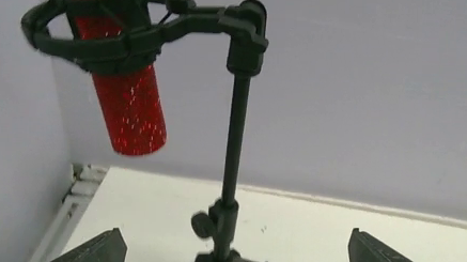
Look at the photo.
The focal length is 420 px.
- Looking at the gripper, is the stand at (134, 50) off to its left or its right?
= left
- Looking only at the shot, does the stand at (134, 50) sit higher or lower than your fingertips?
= higher
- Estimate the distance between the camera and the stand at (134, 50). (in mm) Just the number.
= 228
